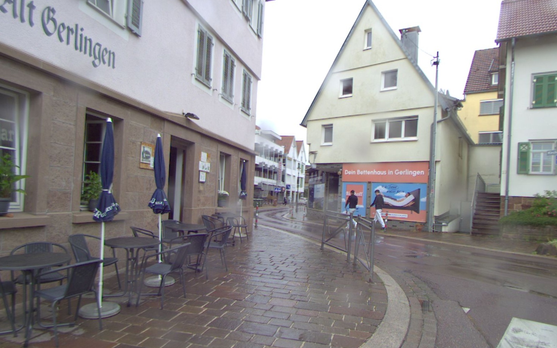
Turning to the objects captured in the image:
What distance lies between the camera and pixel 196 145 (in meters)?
8.76

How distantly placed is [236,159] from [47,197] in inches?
269

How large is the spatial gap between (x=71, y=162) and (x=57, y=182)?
1.08 feet

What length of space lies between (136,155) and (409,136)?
15.1 metres

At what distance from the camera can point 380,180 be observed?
19.4 meters

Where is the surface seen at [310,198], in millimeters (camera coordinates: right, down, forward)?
(2431, 1798, 28327)

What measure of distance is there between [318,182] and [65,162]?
71.4 feet

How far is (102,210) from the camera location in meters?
4.07

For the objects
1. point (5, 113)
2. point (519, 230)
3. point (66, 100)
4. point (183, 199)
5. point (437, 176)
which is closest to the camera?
point (5, 113)

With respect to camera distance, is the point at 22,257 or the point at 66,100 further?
the point at 66,100

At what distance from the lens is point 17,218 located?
14.7ft

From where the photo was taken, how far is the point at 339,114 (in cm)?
2106

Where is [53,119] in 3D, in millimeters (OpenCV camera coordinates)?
(-2924, -672, 4829)

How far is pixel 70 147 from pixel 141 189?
175 centimetres

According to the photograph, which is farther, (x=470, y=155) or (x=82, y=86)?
(x=470, y=155)

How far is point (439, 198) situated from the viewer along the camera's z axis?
60.4ft

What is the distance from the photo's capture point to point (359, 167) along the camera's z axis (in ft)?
66.4

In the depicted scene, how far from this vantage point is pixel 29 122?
4.58 m

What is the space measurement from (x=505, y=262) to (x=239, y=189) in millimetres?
10651

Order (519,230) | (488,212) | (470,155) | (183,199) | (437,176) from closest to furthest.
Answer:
(183,199), (519,230), (488,212), (437,176), (470,155)

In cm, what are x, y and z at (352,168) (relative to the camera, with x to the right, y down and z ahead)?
(405, -27, 2048)

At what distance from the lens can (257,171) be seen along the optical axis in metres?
72.8

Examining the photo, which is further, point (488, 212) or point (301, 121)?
point (301, 121)
